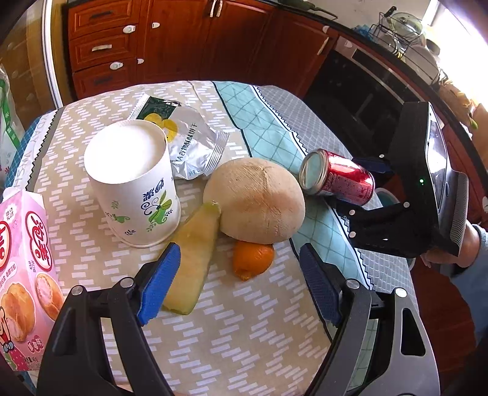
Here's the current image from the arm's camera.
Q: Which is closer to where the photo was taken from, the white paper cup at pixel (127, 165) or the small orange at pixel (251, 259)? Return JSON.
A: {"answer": "white paper cup"}
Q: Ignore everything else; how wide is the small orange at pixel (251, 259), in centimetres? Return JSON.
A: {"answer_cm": 3.1}
